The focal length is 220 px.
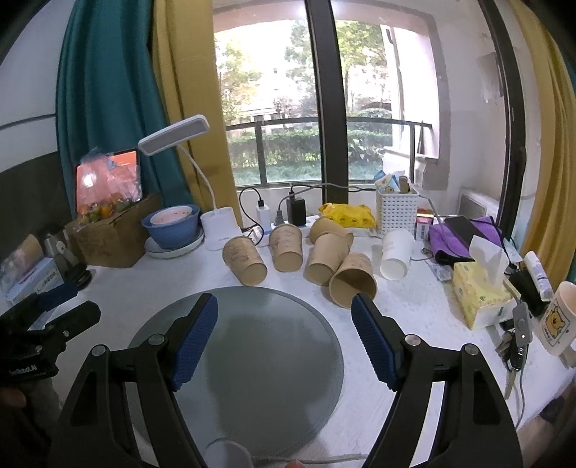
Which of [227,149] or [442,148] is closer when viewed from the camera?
[227,149]

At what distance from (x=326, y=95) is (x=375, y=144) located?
1.796 m

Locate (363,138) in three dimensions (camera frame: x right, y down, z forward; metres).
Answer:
(0.794, -0.985, 1.989)

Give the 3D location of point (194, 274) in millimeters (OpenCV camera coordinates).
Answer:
(-191, 83, 440)

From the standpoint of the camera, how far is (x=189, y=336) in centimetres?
7.9

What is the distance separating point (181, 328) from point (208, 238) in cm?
50.6

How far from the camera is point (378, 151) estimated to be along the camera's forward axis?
2027 millimetres

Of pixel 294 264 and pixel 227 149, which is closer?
pixel 294 264

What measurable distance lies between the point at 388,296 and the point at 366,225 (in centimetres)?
21.9

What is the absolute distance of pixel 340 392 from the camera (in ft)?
0.650

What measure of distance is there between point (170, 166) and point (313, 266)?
0.457 metres

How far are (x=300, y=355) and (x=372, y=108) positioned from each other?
7.519ft

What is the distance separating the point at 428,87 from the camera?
145.0cm

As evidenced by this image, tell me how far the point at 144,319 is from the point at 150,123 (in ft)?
1.542

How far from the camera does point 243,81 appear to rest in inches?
64.50

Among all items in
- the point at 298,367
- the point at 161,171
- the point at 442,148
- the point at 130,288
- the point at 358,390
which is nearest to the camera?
the point at 358,390

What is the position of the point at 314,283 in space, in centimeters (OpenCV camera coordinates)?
(5.3, 8.6, 38.9)

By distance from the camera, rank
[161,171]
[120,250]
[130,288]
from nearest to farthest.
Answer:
[130,288]
[120,250]
[161,171]

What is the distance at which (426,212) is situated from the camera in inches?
19.27

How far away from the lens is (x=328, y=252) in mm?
377

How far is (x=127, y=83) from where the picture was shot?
41.0cm

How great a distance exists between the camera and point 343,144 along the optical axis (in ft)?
1.827

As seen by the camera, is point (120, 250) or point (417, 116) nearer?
point (120, 250)
